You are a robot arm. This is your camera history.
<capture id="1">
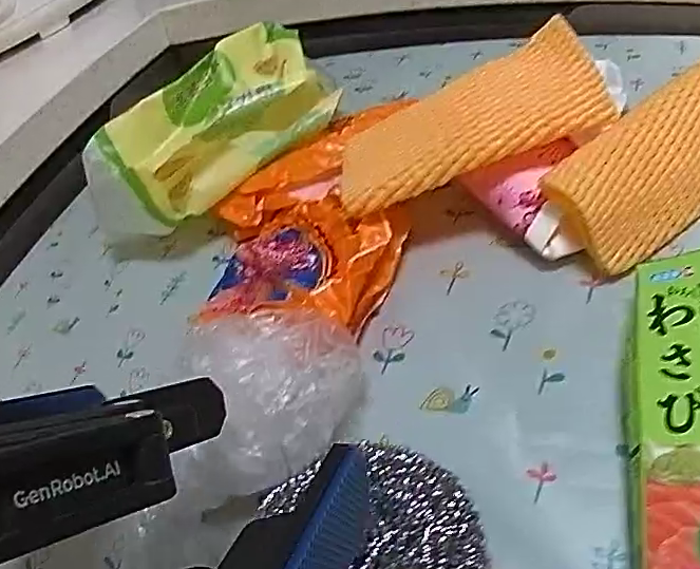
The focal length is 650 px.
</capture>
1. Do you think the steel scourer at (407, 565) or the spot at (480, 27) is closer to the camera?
the steel scourer at (407, 565)
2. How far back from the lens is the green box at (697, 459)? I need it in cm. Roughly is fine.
17cm
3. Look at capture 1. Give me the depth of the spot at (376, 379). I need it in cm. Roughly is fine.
27cm
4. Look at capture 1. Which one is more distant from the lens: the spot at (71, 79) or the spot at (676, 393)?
the spot at (71, 79)
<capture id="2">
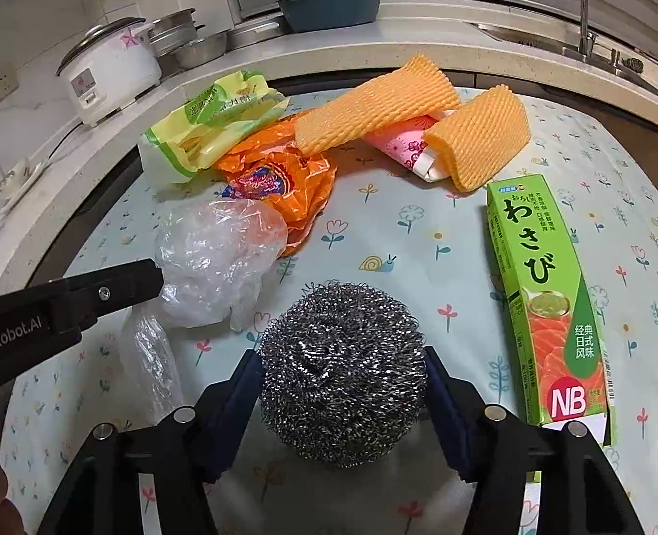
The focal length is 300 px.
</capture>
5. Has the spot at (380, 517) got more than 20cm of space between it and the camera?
no
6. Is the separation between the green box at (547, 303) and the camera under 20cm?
yes
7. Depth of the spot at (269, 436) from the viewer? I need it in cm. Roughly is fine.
12cm
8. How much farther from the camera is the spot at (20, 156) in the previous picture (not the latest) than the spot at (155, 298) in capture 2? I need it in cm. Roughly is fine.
35cm
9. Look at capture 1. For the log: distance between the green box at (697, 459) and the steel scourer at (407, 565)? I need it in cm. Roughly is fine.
9cm
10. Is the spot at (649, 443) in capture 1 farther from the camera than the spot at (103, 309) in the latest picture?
yes
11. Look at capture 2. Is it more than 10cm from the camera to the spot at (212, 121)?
yes
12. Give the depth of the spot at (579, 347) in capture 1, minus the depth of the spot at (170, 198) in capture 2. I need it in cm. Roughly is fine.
-4cm
